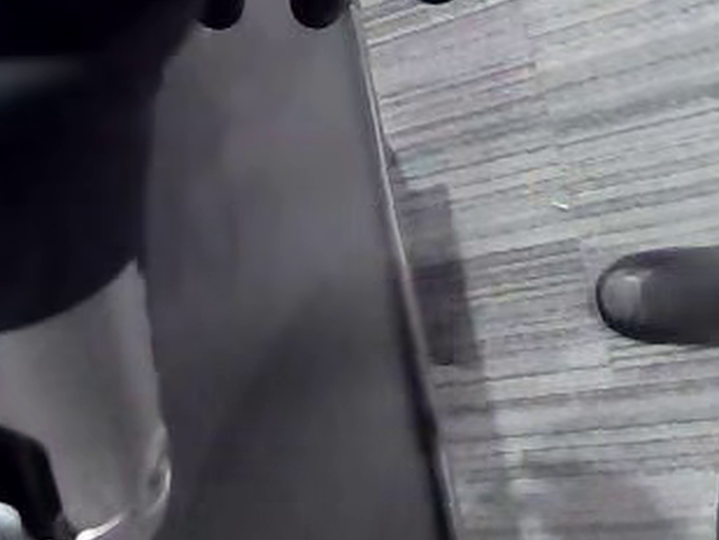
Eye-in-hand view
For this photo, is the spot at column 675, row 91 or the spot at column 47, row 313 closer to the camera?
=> spot at column 47, row 313
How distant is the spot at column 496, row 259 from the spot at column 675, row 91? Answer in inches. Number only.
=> 7.5
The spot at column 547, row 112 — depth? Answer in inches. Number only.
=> 24.9
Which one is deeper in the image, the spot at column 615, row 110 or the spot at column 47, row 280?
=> spot at column 615, row 110
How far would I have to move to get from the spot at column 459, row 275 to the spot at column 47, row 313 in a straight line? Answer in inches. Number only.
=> 23.2
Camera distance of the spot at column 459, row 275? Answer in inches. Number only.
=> 25.1
